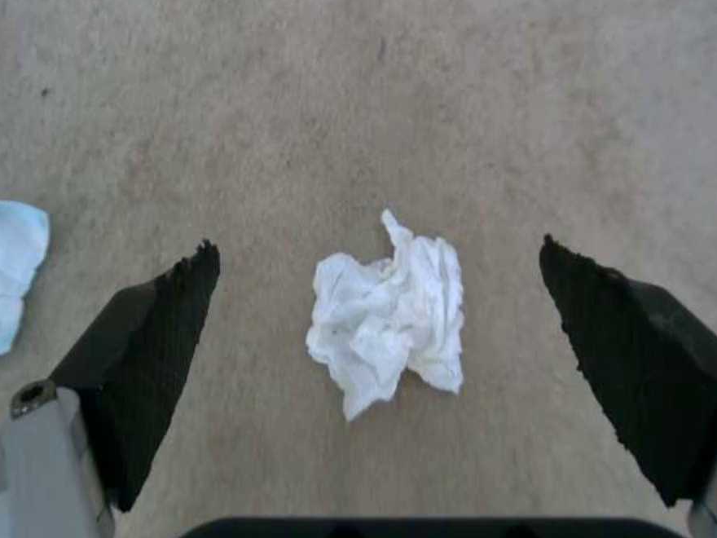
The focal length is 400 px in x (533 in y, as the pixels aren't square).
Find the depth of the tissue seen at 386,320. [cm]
Approximately 27.7 centimetres

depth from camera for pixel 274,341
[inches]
Approximately 11.4 inches

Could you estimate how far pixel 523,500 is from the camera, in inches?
Approximately 10.1 inches

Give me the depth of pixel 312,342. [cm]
Approximately 27.5 centimetres

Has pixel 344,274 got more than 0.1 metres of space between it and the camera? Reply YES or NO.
YES

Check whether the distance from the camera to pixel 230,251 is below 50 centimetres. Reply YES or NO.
YES

